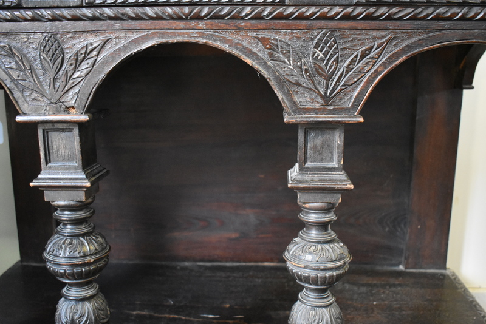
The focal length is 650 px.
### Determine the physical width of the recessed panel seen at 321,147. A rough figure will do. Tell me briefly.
I'd put it at 5 centimetres.

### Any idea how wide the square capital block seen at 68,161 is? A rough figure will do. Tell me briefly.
Around 9 centimetres, I'd say.

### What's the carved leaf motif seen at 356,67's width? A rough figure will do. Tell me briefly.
3 centimetres

